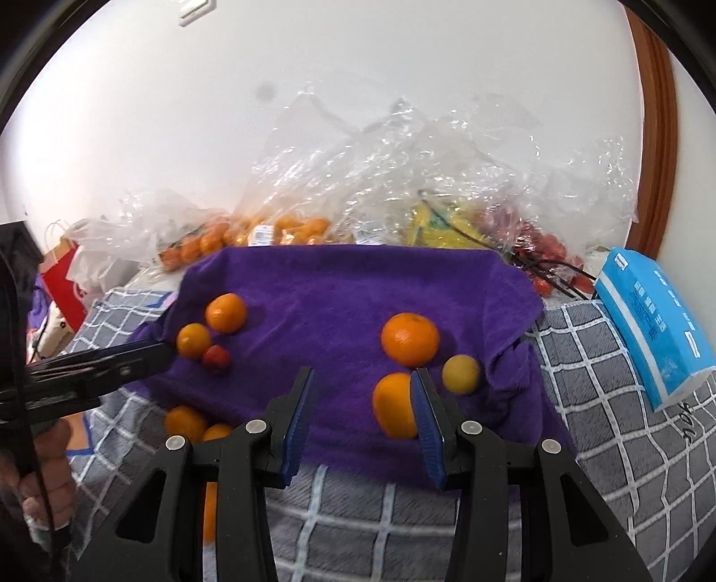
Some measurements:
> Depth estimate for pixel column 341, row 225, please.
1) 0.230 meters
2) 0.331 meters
2) 0.331 meters
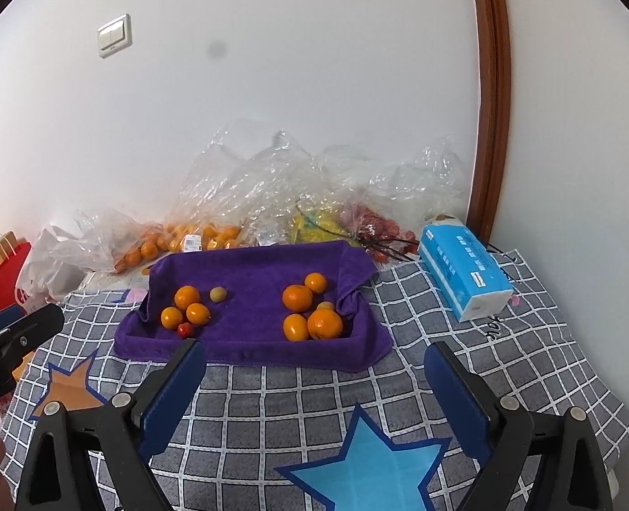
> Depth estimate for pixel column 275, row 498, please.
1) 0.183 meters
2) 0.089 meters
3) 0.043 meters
1) 0.183 meters
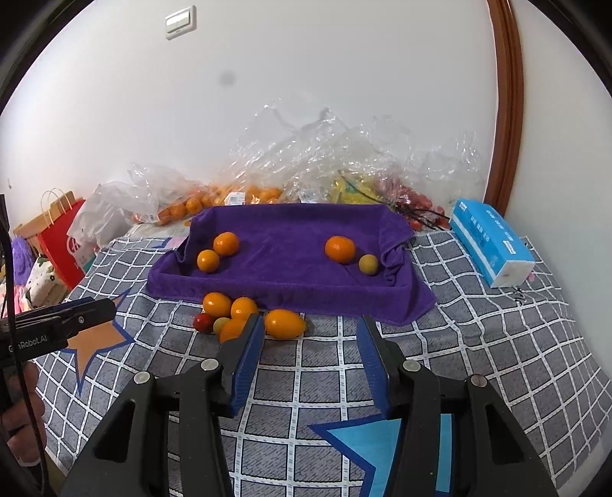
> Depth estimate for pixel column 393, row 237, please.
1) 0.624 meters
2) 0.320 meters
2) 0.320 meters
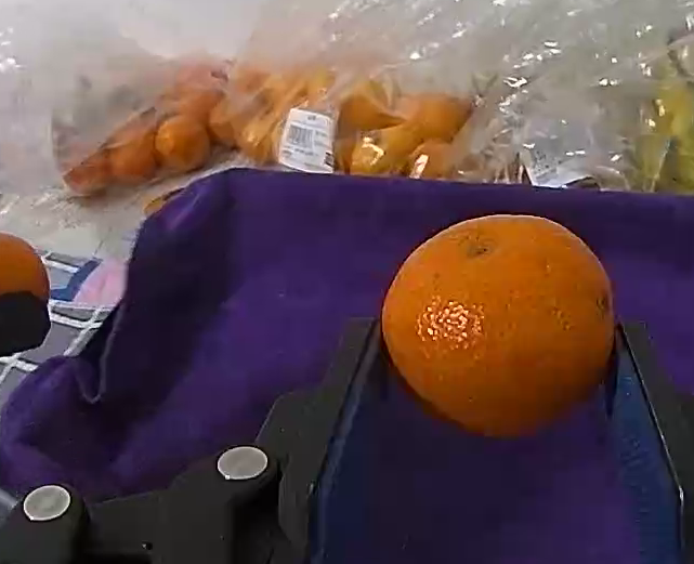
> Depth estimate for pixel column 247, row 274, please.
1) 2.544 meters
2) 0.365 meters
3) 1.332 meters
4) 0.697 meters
2) 0.365 meters
